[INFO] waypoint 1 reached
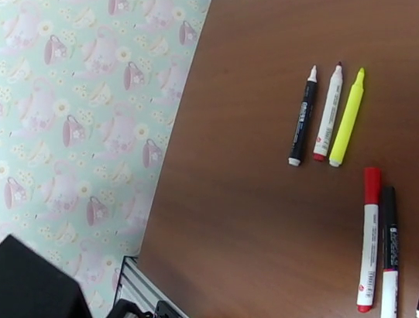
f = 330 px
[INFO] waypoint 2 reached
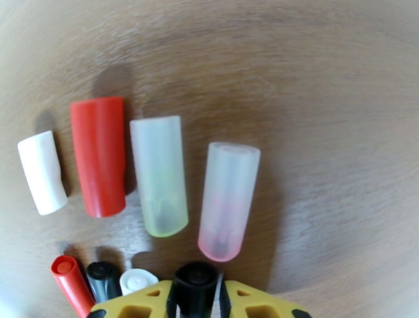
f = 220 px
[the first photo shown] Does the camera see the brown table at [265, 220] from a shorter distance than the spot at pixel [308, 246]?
No
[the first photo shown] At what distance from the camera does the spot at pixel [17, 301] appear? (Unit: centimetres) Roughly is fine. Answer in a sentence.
The z-distance from the camera to the spot at pixel [17, 301] is 7 cm.
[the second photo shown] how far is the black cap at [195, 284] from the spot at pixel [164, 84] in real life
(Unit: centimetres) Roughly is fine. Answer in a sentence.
Between the spot at pixel [164, 84] and the black cap at [195, 284], the distance is 7 cm.
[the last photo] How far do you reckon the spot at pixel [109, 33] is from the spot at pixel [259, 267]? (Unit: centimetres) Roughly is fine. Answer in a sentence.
The Euclidean distance from the spot at pixel [109, 33] to the spot at pixel [259, 267] measures 11 cm.
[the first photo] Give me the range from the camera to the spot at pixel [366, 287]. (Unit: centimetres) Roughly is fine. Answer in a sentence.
From the lens, the spot at pixel [366, 287] is about 27 cm away.
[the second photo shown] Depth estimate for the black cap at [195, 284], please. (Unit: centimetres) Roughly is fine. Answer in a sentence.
The z-distance from the camera to the black cap at [195, 284] is 8 cm.
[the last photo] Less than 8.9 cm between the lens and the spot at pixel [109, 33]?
Yes
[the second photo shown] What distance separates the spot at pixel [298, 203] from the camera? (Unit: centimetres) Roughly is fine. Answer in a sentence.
Relative to the camera, the spot at pixel [298, 203] sits at a depth of 8 cm.
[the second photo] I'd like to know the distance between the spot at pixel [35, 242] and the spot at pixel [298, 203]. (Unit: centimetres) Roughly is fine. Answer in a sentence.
Taking depth into account, the spot at pixel [35, 242] and the spot at pixel [298, 203] are 15 cm apart.
